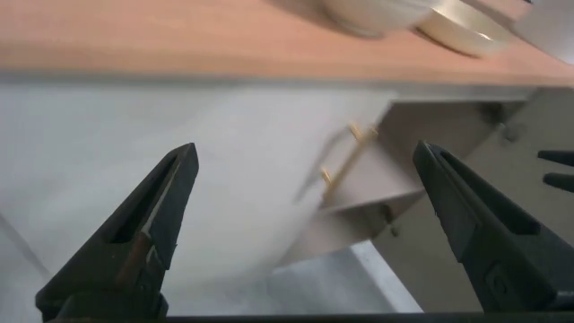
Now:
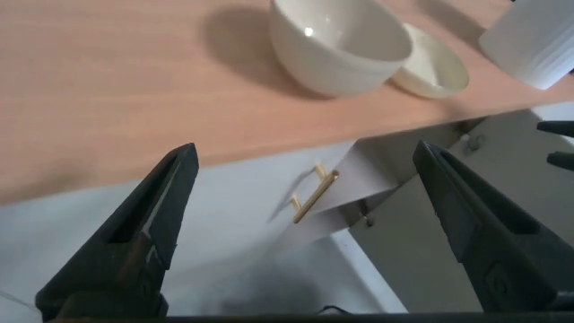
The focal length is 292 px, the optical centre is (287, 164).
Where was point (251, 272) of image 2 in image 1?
[268, 284]
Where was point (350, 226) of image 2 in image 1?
[373, 237]
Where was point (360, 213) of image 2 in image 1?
[385, 221]
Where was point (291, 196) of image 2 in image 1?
[321, 169]
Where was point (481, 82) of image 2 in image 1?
[518, 55]
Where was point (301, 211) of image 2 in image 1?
[332, 184]
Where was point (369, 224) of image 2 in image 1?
[394, 234]
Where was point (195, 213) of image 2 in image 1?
[220, 163]
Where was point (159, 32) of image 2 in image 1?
out of view
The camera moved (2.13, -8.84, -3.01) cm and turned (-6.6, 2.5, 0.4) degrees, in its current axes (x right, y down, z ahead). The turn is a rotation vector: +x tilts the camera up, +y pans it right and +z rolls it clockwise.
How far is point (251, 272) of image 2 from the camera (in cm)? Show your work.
Same point in image 1: (268, 284)
Lens distortion: small
Corrected for the turn = (268, 284) rotated by (6.6, -2.5, -0.4) degrees = (257, 247)
Shift in y = 247 - 272 = -25 px
Pixels from centre = 247 - 164 = 83 px
Depth = (focal length * move down - pixels from centre * move ahead) / shift = (292 * (-8.84) - 83 * (-3.01)) / (-25) = (-2581.28 - (-249.83)) / (-25) = -2331.45 / (-25) = 93.3 cm
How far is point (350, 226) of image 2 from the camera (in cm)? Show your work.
Same point in image 1: (373, 237)
Lens distortion: small
Corrected for the turn = (373, 237) rotated by (6.6, -2.5, -0.4) degrees = (358, 201)
Shift in y = 201 - 226 = -25 px
Pixels from centre = 201 - 164 = 37 px
Depth = (focal length * move down - pixels from centre * move ahead) / shift = (292 * (-8.84) - 37 * (-3.01)) / (-25) = (-2581.28 - (-111.37)) / (-25) = -2469.91 / (-25) = 98.8 cm
